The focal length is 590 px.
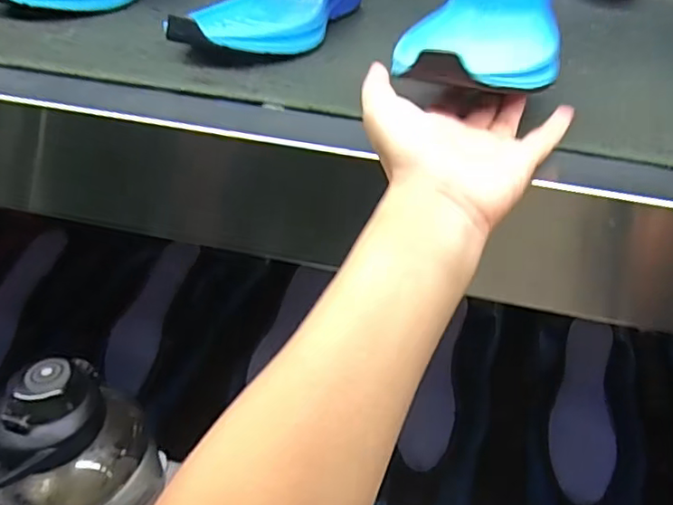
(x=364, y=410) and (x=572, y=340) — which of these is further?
(x=572, y=340)

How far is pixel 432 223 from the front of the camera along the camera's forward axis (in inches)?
10.28

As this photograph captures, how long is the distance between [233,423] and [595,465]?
549 mm

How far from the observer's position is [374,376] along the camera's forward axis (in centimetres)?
24.5

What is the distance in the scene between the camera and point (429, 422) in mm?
707

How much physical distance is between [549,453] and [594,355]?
13.6 cm

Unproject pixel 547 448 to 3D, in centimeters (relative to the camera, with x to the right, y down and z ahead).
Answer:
(24.6, 22.7, 66.7)

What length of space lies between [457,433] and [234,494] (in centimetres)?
50.8

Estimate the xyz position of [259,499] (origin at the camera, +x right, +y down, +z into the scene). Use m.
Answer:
(-0.026, 0.089, 0.225)

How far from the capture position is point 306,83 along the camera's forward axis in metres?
0.444

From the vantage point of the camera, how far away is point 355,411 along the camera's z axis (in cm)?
24.1

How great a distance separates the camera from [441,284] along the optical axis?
0.258 meters

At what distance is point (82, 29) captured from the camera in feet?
1.753

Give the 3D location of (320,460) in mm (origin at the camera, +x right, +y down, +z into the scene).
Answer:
(-4, 79, 233)

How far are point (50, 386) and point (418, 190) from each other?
0.347 metres

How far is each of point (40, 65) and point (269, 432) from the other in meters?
0.366

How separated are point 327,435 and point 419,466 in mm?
494

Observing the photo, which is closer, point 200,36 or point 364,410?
point 364,410

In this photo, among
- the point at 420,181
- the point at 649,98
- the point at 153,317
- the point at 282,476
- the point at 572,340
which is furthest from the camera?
the point at 153,317

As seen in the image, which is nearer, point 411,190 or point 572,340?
point 411,190

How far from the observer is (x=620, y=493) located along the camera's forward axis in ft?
2.058

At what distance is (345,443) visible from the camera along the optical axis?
0.779ft

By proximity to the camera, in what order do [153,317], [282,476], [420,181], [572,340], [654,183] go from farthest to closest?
[153,317]
[572,340]
[654,183]
[420,181]
[282,476]
